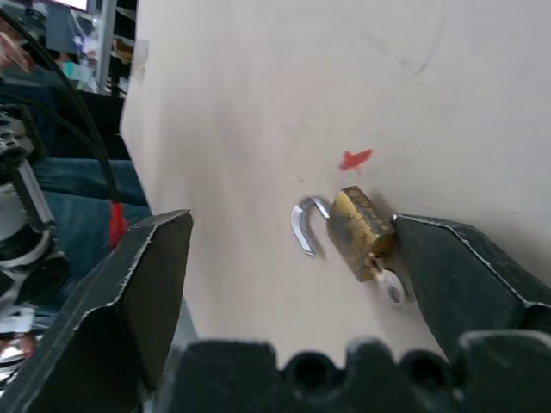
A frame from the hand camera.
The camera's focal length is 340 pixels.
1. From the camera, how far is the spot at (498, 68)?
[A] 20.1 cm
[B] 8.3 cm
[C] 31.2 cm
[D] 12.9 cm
[B]
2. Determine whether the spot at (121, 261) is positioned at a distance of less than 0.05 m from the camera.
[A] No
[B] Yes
[A]
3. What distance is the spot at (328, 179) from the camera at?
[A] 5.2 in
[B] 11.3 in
[A]
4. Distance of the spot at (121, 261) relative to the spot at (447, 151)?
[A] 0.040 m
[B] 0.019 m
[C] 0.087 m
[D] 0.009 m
[C]
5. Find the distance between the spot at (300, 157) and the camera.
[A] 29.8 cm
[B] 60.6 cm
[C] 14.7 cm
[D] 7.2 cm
[C]
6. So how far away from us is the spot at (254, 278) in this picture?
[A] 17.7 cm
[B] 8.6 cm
[A]
